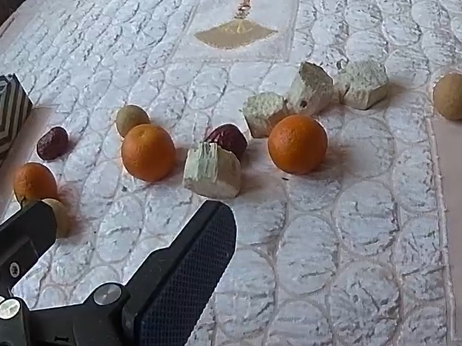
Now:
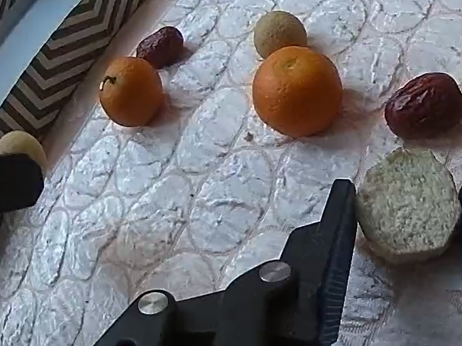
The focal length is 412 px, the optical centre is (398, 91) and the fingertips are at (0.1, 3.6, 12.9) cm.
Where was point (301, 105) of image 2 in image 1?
[152, 159]
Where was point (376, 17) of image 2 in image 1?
[191, 100]
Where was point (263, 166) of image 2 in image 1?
[135, 203]
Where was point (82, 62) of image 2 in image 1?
out of view
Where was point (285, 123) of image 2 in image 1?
[144, 172]
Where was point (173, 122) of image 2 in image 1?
[72, 191]
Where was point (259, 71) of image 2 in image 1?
[122, 145]
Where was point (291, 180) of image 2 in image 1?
[154, 207]
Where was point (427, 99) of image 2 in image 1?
[220, 140]
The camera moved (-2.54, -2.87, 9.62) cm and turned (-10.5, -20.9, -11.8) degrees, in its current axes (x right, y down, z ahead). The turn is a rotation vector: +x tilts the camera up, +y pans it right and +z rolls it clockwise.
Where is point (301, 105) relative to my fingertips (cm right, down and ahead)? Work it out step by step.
Same point in image 1: (152, 159)
Lens distortion: noticeable, but triangulation still works here
Corrected for the turn = (152, 159) rotated by (10.5, 20.9, 11.8) degrees = (326, 48)
Shift in y = 48 - 105 = -57 px
Pixels from centre = 48 - 91 = -43 px
Depth = (focal length · move down - pixels from centre · move ahead) / shift = (412 · (-2.87) - (-43) · 9.62) / (-57) = (-1182.44 - (-413.66)) / (-57) = -768.78 / (-57) = 13.5 cm
Right of the camera = (x - centre x) · depth / focal length = (301 - 398) · 13.5 / 412 = -3.2 cm
Down from the camera = (y - centre y) · depth / focal length = (105 - 91) · 13.5 / 412 = 0.5 cm
From the fingertips = (right, down, depth) - fingertips = (-3.2, 0.5, 13.5) - (0.1, 3.6, 12.9) = (-3.3, -3.1, 0.6) cm
Between the fingers? no
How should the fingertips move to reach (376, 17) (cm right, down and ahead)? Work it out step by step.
Same point in image 1: (191, 100)
Lens distortion: too large to triangulate
Depth ≈ 19.3 cm
Right of the camera = (x - centre x) · depth / focal length = (376 - 398) · 19.3 / 412 = -1.0 cm
Down from the camera = (y - centre y) · depth / focal length = (17 - 91) · 19.3 / 412 = -3.5 cm
From the fingertips = (right, down, depth) - fingertips = (-1.0, -3.5, 19.3) - (0.1, 3.6, 12.9) = (-1.1, -7.1, 6.4) cm
Between the fingers? no
